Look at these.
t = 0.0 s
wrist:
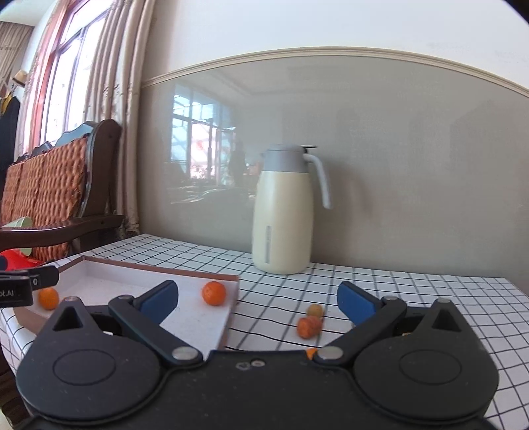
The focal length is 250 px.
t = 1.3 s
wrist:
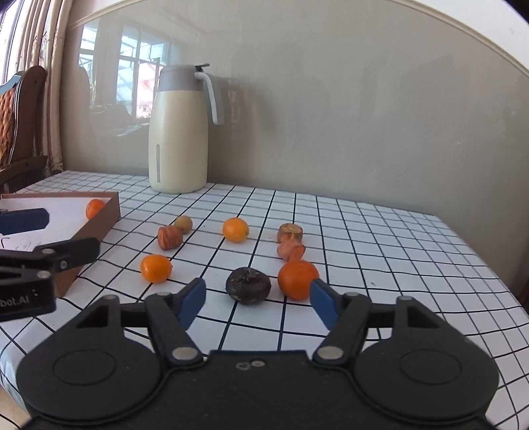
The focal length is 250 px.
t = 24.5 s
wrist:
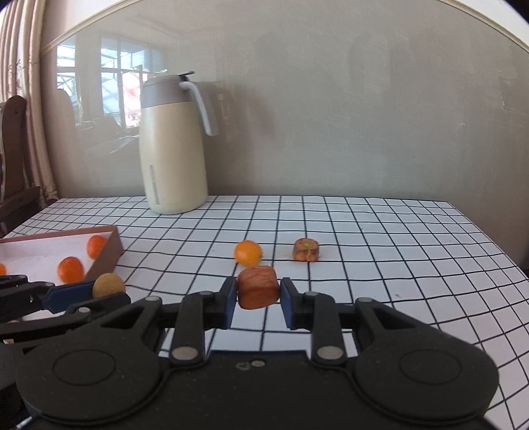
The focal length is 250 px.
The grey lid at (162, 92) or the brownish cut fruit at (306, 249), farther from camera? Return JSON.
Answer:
{"result": "grey lid"}
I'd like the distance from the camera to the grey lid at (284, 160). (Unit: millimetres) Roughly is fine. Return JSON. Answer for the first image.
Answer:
{"result_mm": 482}
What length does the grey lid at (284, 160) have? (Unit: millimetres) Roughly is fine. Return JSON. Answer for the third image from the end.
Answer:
{"result_mm": 84}
